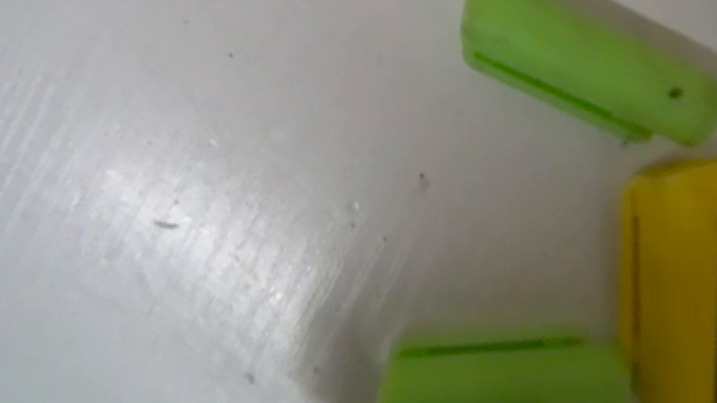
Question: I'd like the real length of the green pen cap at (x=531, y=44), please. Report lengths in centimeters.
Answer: I'd guess 4.1 cm.

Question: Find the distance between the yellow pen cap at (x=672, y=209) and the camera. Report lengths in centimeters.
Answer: The depth is 9.7 cm.

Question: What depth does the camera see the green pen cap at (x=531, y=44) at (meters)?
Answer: 0.095 m from the camera.

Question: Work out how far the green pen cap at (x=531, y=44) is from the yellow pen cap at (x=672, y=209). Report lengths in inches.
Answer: Estimated: 1.3 in.

